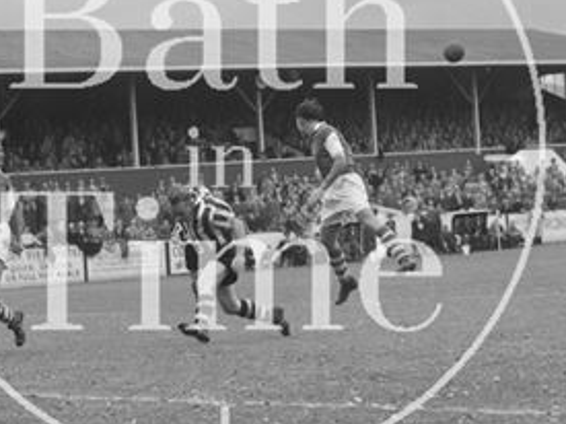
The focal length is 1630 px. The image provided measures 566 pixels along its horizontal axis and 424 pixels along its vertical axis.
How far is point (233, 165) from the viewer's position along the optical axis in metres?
54.4

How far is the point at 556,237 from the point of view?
5552 centimetres

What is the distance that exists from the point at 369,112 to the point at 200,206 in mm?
41149

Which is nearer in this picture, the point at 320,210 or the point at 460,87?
the point at 320,210

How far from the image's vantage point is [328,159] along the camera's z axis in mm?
19980

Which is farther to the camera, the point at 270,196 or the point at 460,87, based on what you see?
the point at 460,87

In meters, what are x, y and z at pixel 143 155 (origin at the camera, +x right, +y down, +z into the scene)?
(-4.69, -1.90, 54.68)

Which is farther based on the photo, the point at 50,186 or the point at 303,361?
the point at 50,186

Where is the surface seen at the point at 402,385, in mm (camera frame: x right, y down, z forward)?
(949, 1384, 13092)

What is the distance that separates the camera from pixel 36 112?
54.8 metres

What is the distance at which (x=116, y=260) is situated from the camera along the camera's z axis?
45.9 m

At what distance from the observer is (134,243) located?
152 ft

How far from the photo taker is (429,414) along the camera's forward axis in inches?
453

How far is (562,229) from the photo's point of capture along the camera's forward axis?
55.9 m

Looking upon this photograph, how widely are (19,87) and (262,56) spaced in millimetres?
8827

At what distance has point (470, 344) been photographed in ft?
54.3

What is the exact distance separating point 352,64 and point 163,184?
8537mm

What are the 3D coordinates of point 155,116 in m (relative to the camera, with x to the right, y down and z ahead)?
(-4.34, -3.26, 55.51)

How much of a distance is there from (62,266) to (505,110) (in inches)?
1025

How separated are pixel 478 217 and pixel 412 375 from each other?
3904 cm

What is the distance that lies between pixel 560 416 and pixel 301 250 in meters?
37.9

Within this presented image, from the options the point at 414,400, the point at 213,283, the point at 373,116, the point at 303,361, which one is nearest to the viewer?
the point at 414,400

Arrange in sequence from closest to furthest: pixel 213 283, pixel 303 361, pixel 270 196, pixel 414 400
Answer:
1. pixel 414 400
2. pixel 303 361
3. pixel 213 283
4. pixel 270 196
